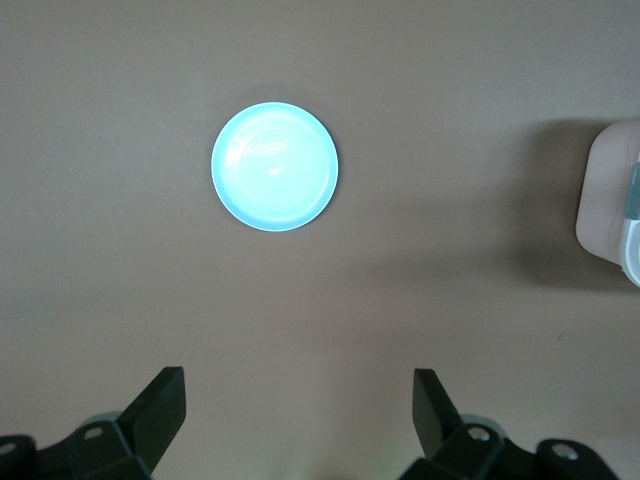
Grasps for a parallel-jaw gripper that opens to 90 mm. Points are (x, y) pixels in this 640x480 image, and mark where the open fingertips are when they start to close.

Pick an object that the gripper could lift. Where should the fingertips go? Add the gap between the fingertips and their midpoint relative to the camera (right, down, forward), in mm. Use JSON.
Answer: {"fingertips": [[312, 175], [343, 171]], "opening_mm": 47, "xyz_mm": [8, -106, 579]}

